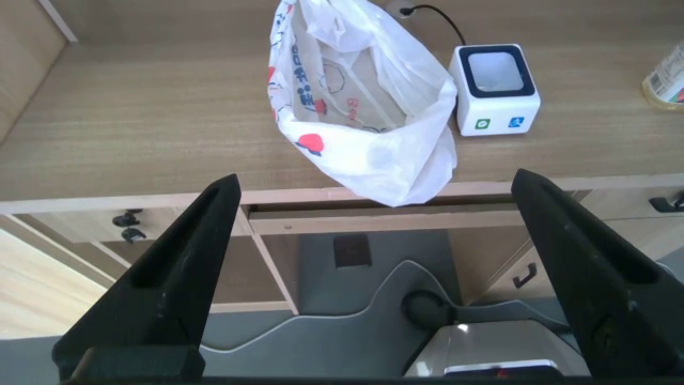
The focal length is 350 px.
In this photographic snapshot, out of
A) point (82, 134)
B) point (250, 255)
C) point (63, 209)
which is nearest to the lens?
point (63, 209)

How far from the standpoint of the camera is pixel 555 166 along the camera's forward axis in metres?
0.46

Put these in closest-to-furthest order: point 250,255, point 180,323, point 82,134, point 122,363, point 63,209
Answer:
point 122,363, point 180,323, point 63,209, point 82,134, point 250,255

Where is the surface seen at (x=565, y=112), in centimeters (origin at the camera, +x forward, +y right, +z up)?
(50.9, 32.5, 12.9)

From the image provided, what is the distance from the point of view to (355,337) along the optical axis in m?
1.01

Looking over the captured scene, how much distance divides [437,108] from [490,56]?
0.12 meters

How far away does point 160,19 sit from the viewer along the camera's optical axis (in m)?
0.65

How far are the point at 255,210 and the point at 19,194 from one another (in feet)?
0.95

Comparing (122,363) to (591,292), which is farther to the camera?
(591,292)

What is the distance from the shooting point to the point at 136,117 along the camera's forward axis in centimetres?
50.7

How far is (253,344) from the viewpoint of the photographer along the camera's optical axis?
1012mm

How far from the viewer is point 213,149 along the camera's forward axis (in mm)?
473

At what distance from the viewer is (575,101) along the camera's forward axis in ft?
1.71

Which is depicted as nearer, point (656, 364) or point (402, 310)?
point (656, 364)

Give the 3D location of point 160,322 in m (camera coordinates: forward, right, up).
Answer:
(0.076, -0.039, -0.026)

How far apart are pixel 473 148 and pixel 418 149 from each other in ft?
0.40

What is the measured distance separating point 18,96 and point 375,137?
532 millimetres

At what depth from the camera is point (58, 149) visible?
1.564ft

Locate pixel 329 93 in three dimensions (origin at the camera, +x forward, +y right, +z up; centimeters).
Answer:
(52.1, -1.7, 15.8)

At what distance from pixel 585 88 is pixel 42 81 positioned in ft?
2.76

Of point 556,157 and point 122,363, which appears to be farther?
point 556,157

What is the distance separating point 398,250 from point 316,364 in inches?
16.46

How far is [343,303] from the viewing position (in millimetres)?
1068
